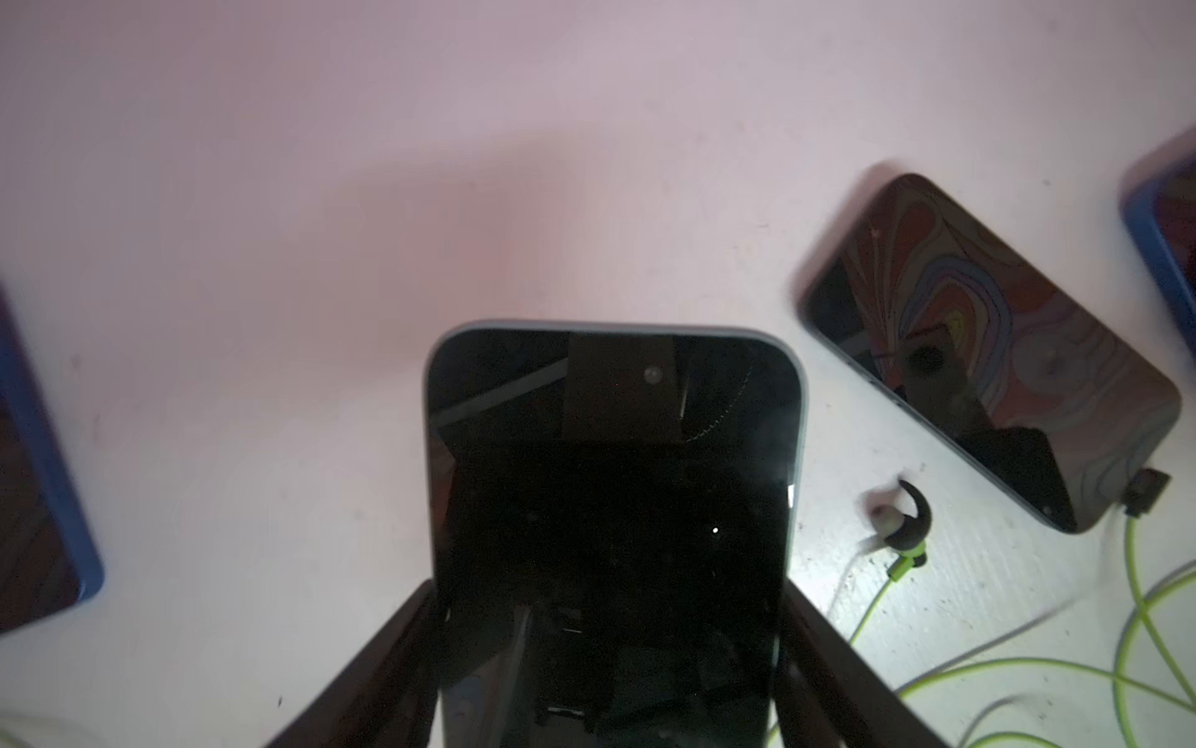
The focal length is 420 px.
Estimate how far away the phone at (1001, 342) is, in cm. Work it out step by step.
True span ≈ 7.2 cm
Endpoints: (931, 428), (1051, 282)
Span in pixels = sqrt((1051 - 931)^2 + (428 - 282)^2) = 189 px
Distance = focal length * true span / span in pixels = 420 * 7.2 / 189 = 16.0 cm
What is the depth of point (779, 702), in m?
0.085
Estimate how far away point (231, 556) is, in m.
0.185
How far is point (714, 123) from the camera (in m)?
0.177
